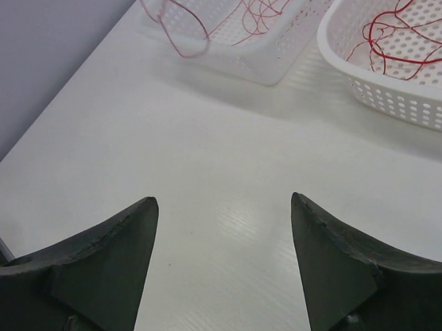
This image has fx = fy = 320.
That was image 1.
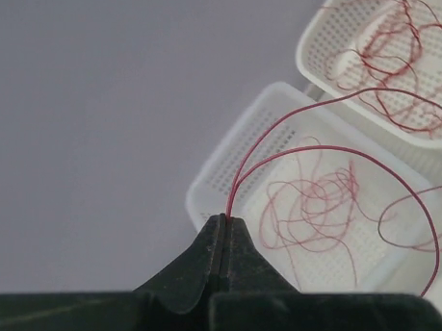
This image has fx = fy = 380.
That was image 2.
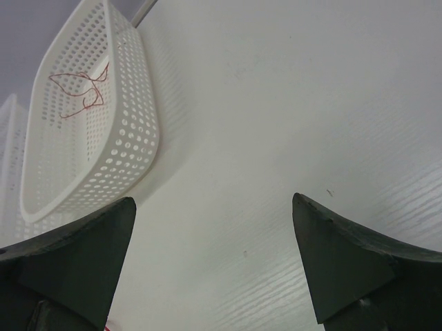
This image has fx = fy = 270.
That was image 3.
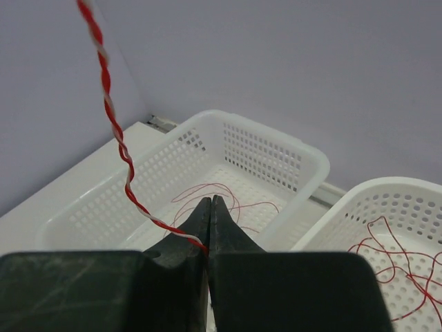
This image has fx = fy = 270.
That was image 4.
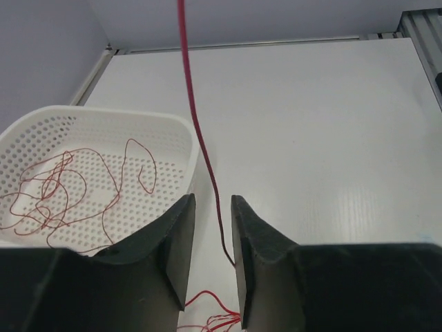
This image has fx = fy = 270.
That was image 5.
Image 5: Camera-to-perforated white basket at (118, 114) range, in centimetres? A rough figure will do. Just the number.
44
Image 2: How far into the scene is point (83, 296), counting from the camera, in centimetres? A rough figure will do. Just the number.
3
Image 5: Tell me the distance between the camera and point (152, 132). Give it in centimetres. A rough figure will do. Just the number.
45
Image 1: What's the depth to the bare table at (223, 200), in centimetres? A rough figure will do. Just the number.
38
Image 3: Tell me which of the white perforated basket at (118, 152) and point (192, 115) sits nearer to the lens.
white perforated basket at (118, 152)
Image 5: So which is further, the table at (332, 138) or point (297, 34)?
point (297, 34)
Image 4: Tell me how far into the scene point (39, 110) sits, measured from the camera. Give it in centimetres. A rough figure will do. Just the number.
58
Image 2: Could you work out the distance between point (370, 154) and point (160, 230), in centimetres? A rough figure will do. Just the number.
41
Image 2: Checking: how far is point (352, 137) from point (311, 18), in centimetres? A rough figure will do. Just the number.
28
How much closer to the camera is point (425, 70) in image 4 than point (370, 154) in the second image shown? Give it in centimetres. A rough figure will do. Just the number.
18
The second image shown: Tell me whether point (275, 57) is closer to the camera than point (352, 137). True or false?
false
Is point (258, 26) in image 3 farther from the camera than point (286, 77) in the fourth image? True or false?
false
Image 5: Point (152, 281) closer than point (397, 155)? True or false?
true
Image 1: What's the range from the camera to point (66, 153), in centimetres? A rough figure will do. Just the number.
57
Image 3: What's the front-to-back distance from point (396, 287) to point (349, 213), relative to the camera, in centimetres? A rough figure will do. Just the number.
14
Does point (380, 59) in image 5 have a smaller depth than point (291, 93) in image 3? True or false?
false
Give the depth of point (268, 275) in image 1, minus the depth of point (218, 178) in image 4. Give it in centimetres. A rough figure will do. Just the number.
-19
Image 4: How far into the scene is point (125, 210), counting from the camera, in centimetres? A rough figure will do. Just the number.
44
